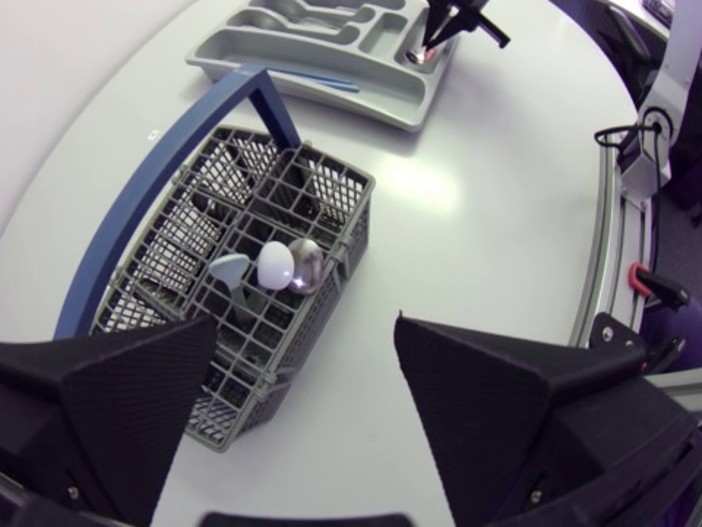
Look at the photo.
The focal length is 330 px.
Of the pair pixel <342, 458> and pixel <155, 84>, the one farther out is pixel <155, 84>.
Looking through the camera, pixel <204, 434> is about 184 millimetres away.
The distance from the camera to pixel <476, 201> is 352 millimetres.
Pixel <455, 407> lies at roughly 71 millimetres from the camera.
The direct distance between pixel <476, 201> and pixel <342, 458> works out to 301 millimetres.
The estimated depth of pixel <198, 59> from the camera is 374 millimetres.
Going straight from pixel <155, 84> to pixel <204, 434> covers 558 millimetres.
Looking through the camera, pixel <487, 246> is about 336 millimetres away.
